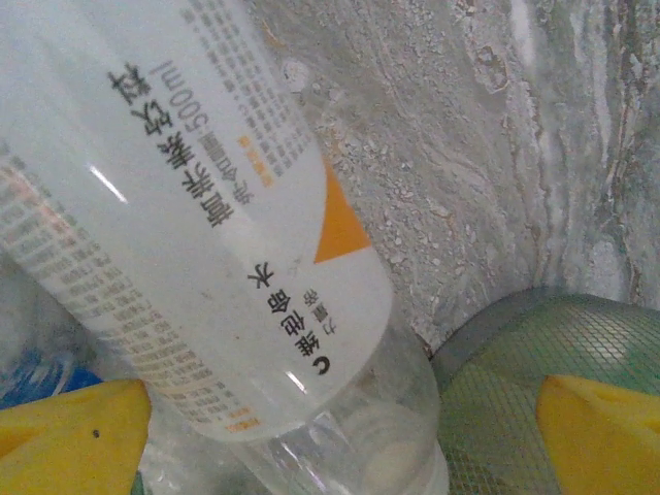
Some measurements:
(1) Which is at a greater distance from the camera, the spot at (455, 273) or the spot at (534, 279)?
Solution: The spot at (534, 279)
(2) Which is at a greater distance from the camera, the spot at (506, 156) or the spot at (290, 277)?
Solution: The spot at (506, 156)
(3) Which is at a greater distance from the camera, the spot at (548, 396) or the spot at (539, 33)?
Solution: The spot at (539, 33)
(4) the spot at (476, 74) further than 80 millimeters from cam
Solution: Yes
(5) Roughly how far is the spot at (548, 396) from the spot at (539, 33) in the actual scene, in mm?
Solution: 172 millimeters
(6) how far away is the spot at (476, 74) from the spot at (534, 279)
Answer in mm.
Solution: 114 millimeters
